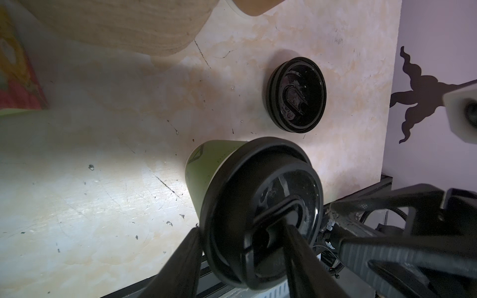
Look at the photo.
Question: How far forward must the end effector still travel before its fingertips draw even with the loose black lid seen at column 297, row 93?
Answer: 179 millimetres

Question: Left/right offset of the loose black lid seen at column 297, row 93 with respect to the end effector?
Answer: right by 81 millimetres

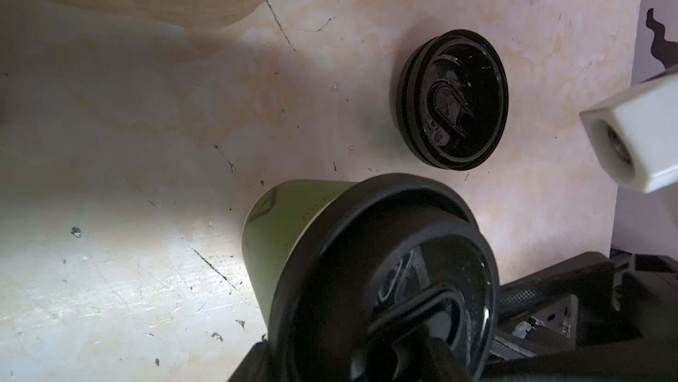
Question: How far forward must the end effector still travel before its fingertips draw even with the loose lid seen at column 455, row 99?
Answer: 178 millimetres

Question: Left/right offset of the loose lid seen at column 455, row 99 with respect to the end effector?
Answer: right by 85 millimetres

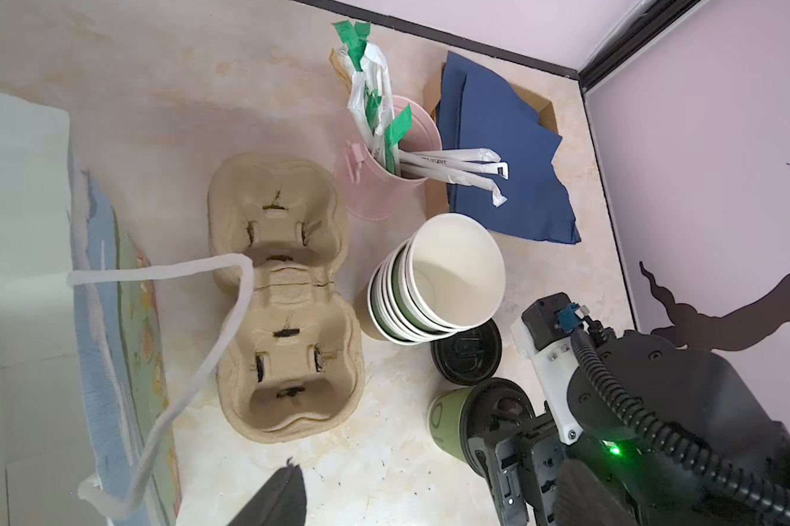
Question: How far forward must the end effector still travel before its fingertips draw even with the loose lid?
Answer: 340 millimetres

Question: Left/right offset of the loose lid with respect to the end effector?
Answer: right by 54 millimetres

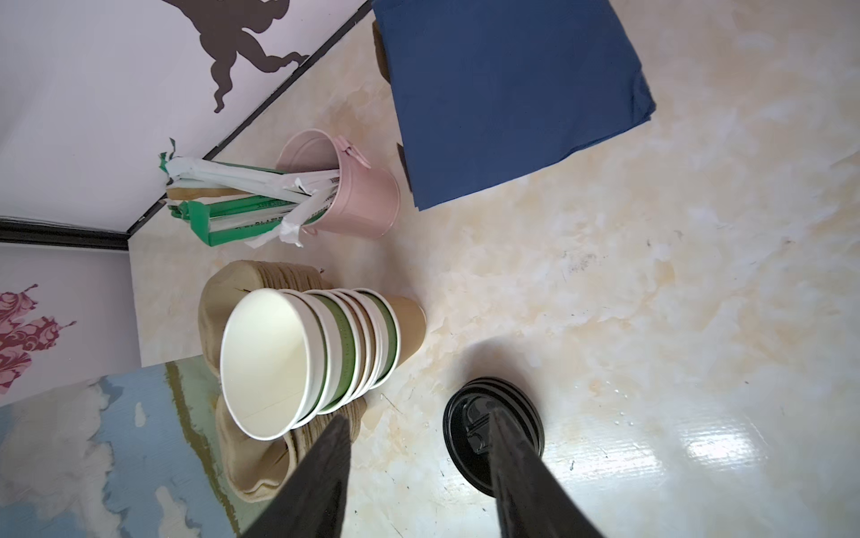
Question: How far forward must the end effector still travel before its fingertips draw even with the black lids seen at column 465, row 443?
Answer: 132 millimetres

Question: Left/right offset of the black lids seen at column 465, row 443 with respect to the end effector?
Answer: right by 45 millimetres

